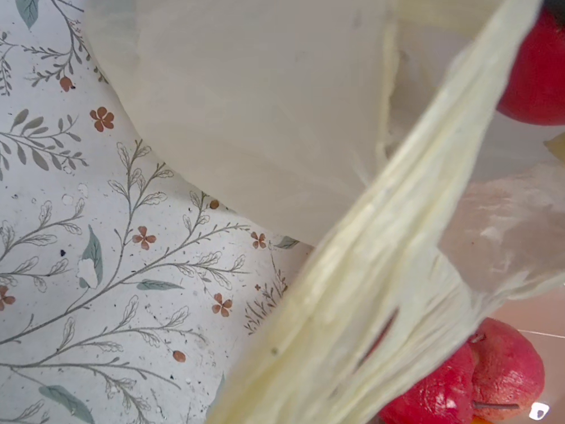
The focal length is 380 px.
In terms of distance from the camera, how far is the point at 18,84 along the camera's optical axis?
204mm

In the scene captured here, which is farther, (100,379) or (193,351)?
(193,351)

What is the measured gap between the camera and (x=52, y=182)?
0.638ft

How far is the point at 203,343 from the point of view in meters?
0.215

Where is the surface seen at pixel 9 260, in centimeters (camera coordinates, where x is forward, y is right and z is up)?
(16.6, -14.1, -2.2)

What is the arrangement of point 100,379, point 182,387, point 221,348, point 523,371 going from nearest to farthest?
point 100,379 → point 182,387 → point 221,348 → point 523,371

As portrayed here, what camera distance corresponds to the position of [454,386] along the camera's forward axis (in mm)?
230

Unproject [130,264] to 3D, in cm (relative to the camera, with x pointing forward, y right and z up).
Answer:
(20.5, -8.8, -2.8)

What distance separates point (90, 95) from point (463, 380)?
26.7 centimetres

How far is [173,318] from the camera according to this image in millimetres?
209

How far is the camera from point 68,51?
233mm

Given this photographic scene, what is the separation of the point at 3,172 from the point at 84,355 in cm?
10.7

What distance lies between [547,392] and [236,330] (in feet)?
0.767

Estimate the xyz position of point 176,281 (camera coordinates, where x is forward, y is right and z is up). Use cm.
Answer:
(21.9, -6.3, -3.9)

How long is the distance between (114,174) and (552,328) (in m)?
0.316

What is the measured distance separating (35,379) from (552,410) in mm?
349

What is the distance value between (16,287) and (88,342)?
4.7 centimetres

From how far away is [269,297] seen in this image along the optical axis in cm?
25.6

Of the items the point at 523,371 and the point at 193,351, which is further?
the point at 523,371

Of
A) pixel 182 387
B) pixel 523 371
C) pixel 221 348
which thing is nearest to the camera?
pixel 182 387

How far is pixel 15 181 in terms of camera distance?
0.597ft

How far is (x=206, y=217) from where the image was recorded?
24.8 centimetres

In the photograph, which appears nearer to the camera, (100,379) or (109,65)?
(100,379)
